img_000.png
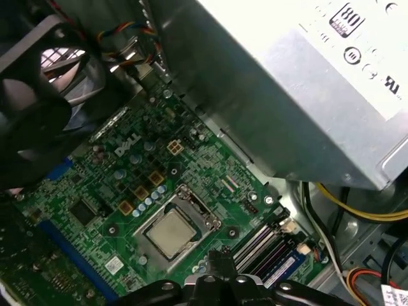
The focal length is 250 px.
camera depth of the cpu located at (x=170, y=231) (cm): 22
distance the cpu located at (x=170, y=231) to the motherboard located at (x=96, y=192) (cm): 8
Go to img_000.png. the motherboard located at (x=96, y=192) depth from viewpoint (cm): 23
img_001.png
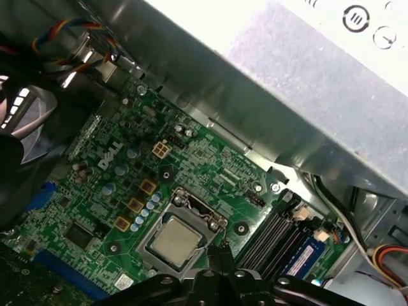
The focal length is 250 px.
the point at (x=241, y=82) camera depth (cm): 7
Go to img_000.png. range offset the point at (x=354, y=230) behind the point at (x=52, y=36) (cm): 15
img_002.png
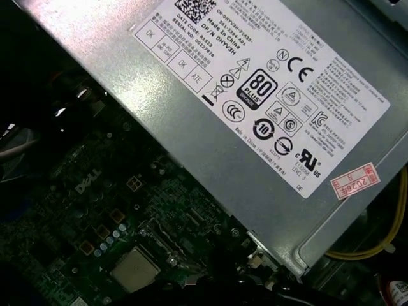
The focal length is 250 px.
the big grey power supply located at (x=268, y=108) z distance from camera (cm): 8
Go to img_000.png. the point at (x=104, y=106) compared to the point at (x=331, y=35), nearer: point at (x=331, y=35)
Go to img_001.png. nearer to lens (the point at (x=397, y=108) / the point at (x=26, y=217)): point at (x=397, y=108)
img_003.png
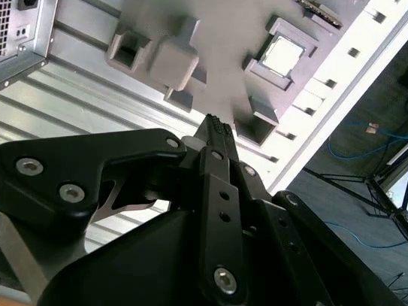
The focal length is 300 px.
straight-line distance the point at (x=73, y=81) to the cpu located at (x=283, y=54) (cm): 25
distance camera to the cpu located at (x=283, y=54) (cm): 32
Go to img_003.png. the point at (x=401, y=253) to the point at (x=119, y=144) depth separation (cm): 164
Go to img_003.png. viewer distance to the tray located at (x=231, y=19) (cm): 31
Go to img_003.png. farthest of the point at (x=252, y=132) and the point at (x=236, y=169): point at (x=252, y=132)
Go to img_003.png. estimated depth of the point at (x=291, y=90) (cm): 35
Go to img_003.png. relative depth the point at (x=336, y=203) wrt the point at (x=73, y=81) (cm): 119
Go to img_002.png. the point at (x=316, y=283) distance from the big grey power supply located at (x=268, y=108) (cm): 21
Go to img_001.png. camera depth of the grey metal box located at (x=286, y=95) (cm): 6
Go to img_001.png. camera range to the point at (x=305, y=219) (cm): 19
